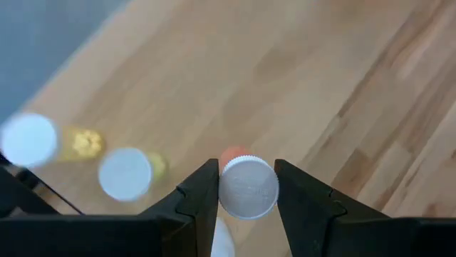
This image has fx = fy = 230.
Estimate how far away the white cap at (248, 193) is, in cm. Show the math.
Actual size ≈ 2.7 cm
Edges: (248, 155), (248, 219)
Size in pixels = 219 - 155 = 64 px
Depth = focal length * actual size / size in pixels = 230 * 2.7 / 64 = 9.7 cm
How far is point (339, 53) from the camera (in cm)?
20.4
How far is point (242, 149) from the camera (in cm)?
18.8
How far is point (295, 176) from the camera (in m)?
0.085
